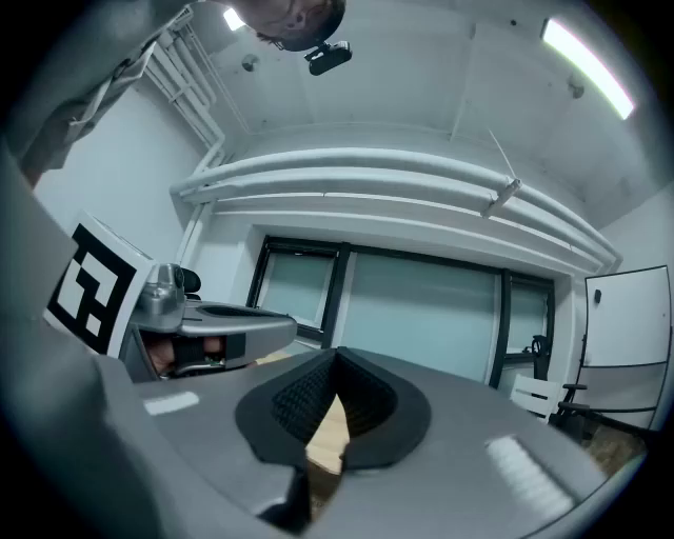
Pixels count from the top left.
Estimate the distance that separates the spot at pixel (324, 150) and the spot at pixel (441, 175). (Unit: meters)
0.69 m
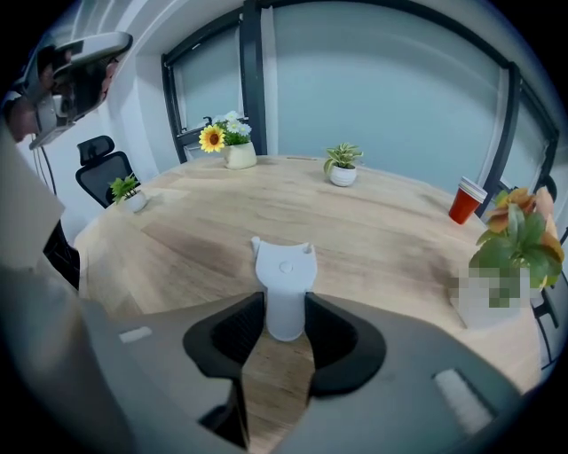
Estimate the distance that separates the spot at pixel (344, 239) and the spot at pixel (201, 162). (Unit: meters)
0.72 m
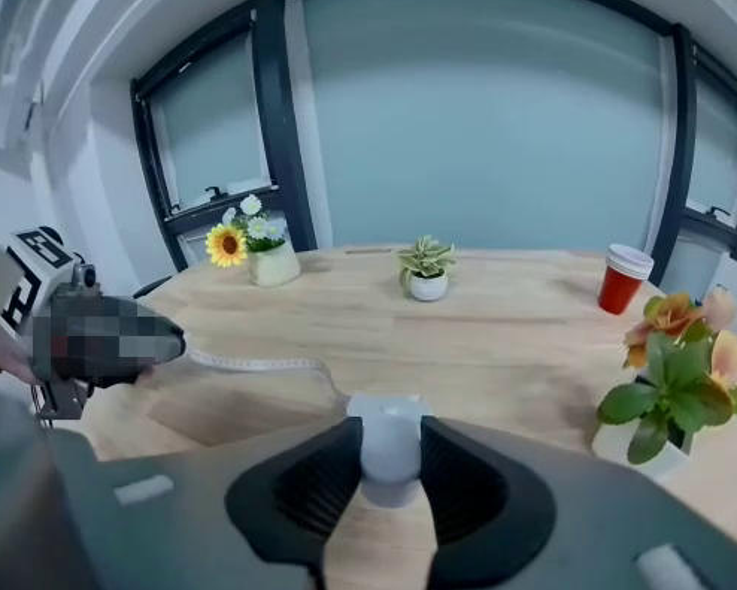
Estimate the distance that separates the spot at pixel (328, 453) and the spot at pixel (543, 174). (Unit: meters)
1.02 m
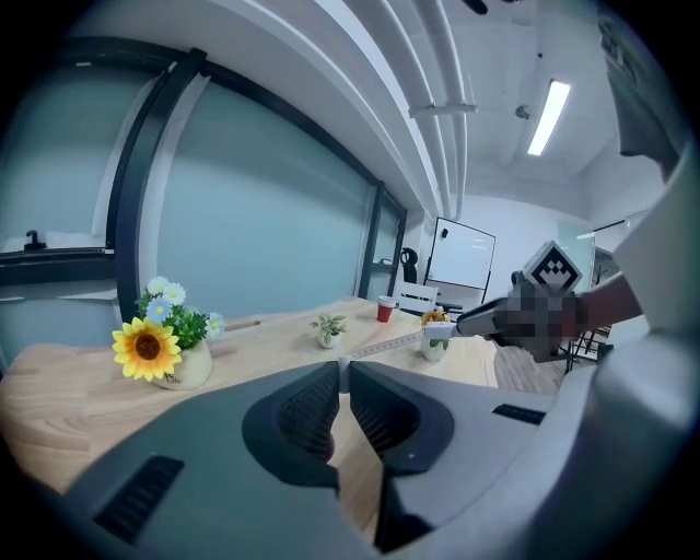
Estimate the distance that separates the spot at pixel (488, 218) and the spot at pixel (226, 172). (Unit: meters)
3.54 m
